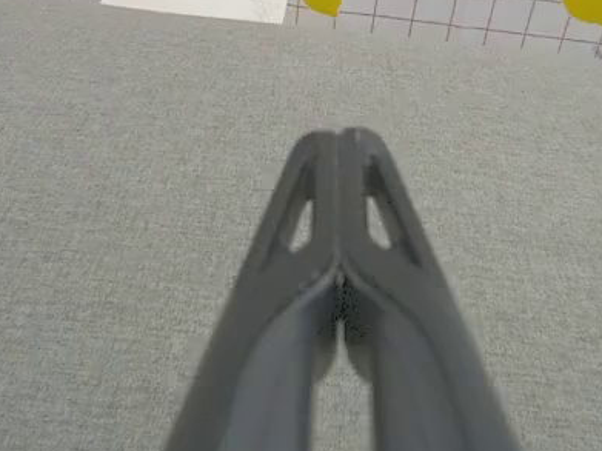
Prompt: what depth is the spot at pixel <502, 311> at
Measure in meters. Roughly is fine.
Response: The spot at pixel <502, 311> sits about 0.27 m away.

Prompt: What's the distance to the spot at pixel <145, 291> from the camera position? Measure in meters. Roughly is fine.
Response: Estimated at 0.26 m.

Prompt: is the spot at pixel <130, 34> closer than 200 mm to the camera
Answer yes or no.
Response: no

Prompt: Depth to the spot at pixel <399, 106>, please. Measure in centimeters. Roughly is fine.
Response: Maybe 37 cm.

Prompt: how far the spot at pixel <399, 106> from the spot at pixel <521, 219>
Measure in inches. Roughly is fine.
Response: It comes to 4 in.

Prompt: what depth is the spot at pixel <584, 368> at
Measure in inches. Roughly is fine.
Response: Roughly 10 in from the viewpoint.

